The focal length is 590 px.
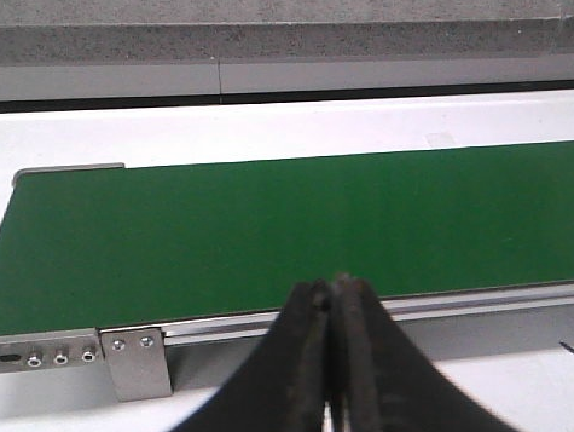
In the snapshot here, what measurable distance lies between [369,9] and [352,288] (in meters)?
0.57

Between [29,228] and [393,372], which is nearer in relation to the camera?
[393,372]

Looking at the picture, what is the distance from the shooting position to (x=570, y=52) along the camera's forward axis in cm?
65.2

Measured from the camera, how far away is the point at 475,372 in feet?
1.36

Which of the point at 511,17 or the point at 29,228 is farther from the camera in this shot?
the point at 511,17

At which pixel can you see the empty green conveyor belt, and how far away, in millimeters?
(363,230), 413 millimeters

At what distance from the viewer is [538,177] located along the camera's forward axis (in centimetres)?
45.7

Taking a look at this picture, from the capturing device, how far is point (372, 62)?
2.114 ft

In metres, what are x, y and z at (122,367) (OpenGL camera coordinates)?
(-0.098, -0.091, -0.372)

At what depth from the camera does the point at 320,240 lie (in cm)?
40.6

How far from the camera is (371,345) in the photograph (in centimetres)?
9.1

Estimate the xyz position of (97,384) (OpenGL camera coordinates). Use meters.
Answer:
(-0.124, -0.109, -0.407)

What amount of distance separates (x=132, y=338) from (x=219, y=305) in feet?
0.17

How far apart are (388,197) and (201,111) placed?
28.7 cm

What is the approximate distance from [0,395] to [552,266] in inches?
14.45

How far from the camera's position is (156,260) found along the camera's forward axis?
39.1cm

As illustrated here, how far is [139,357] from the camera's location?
0.37m

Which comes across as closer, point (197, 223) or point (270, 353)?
point (270, 353)
